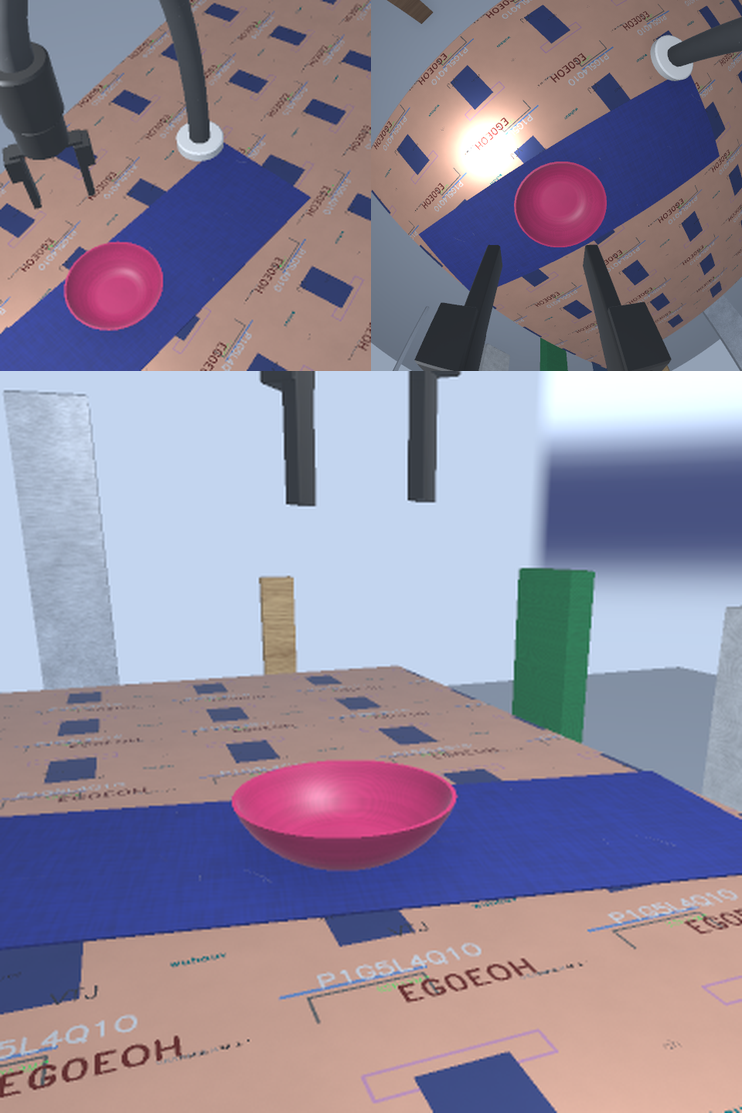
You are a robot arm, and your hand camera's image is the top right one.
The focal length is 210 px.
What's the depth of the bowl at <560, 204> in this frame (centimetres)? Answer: 38.2 centimetres
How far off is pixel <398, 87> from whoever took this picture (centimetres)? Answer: 103.3 centimetres
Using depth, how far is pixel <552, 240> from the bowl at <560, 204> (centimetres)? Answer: 6.7 centimetres
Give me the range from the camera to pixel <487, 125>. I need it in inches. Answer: 13.3 inches
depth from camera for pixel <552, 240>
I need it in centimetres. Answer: 37.1 centimetres
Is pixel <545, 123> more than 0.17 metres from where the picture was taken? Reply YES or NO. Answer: YES
